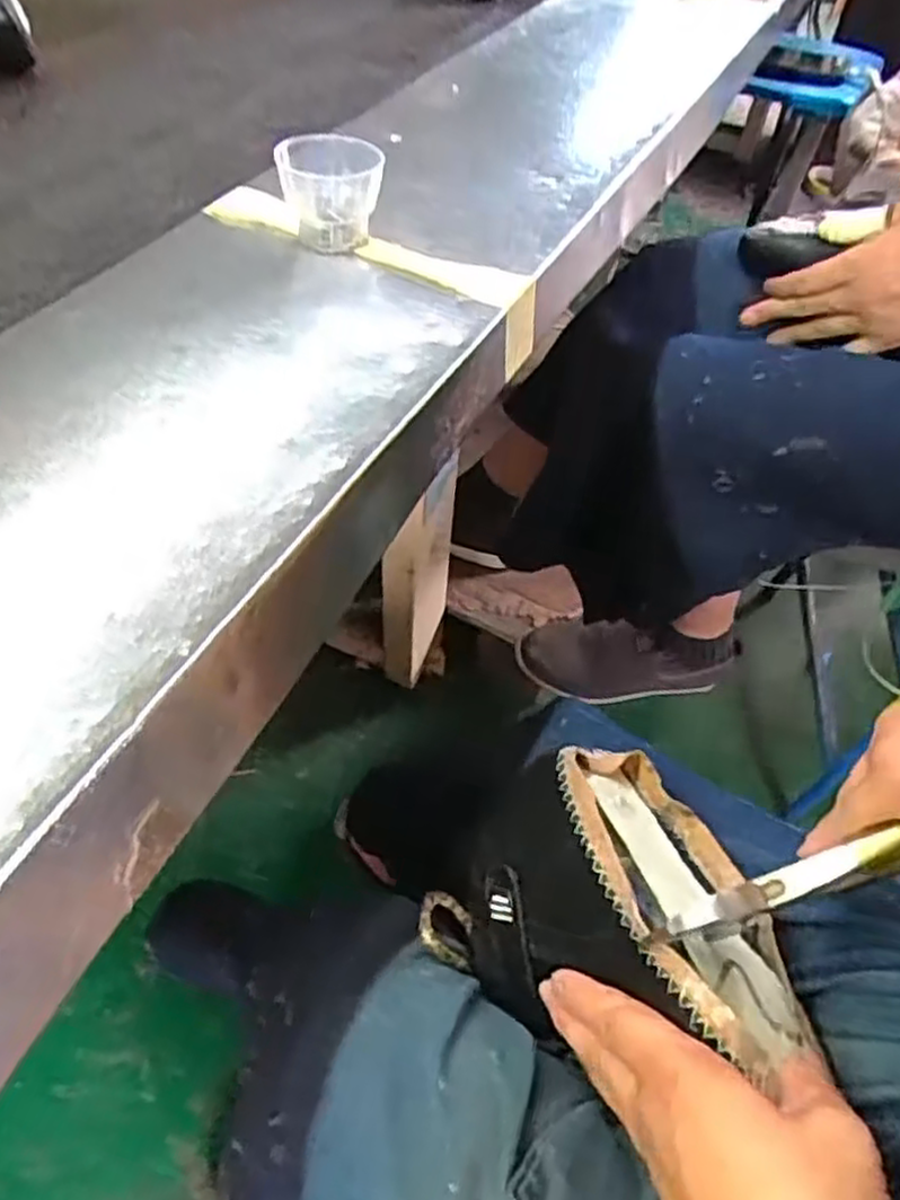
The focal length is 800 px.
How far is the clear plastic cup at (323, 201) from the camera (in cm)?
51.0
